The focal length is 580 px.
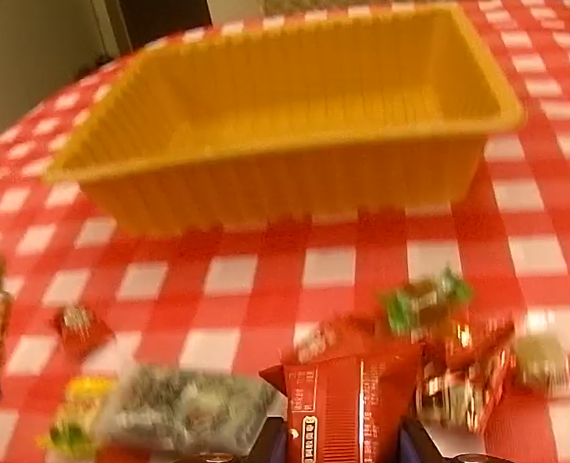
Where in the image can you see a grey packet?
(188, 406)

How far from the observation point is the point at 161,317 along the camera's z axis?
30.6cm

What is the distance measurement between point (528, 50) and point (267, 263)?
364 mm

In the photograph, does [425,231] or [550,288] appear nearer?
[550,288]

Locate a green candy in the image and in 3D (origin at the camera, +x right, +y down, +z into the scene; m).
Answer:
(423, 296), at (0.063, 0.029, 0.260)

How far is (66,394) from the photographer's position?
0.265 m

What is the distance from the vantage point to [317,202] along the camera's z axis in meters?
0.342

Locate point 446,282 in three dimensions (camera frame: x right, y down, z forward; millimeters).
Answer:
(75, 23, 263)

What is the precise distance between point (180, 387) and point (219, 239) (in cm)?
13.2

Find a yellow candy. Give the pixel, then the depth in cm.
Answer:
[83, 406], 24.2 cm

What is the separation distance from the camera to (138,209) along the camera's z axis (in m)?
0.350

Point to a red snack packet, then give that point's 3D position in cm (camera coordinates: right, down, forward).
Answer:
[345,402], at (1.3, 3.8, 12.5)

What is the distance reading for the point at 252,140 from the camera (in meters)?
0.450

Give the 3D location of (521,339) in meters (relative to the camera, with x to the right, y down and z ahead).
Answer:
(0.098, 0.044, 0.225)

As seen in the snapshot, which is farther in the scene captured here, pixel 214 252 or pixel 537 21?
pixel 537 21

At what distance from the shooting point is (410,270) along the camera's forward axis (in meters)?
0.295

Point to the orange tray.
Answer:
[298, 175]

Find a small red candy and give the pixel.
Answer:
(83, 328)

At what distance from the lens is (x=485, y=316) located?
0.260 m

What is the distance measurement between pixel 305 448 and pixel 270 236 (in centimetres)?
22.7

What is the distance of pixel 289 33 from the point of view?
0.456 meters

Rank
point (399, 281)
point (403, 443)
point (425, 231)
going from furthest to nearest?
point (425, 231)
point (399, 281)
point (403, 443)

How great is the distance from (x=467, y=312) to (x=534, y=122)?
205 millimetres
